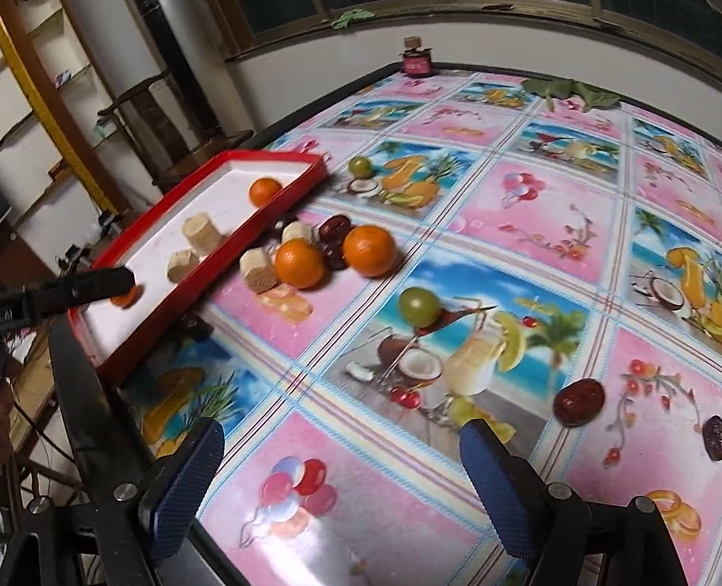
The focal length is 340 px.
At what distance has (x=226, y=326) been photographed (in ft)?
0.80

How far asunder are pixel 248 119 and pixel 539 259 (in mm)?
2152

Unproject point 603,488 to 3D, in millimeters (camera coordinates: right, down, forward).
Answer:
(125, 92, 116)

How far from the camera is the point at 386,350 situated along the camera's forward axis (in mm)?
200

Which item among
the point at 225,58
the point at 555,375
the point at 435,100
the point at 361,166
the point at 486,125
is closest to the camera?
the point at 555,375

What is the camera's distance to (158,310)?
0.761ft

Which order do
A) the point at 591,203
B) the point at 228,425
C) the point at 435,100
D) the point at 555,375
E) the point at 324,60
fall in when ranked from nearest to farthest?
1. the point at 555,375
2. the point at 228,425
3. the point at 591,203
4. the point at 435,100
5. the point at 324,60

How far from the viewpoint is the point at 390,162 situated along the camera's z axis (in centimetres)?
35.2

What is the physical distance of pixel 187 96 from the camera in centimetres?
147.6

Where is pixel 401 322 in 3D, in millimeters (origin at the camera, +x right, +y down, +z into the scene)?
(26, 18, 211)

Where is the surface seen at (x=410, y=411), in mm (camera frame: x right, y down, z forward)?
(27, 62, 172)

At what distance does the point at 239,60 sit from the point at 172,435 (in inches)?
88.20

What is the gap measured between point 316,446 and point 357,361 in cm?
5.6

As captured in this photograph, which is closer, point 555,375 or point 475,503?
point 475,503

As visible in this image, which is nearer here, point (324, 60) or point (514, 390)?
point (514, 390)

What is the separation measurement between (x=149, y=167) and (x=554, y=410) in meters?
1.90

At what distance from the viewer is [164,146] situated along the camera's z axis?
144.0 cm

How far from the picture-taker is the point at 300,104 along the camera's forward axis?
69.08 inches

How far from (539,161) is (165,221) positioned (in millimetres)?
456

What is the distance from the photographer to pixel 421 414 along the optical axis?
6.65 inches

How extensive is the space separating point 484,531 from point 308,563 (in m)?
0.09

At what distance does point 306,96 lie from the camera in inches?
66.38

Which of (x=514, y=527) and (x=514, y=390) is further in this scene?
(x=514, y=390)
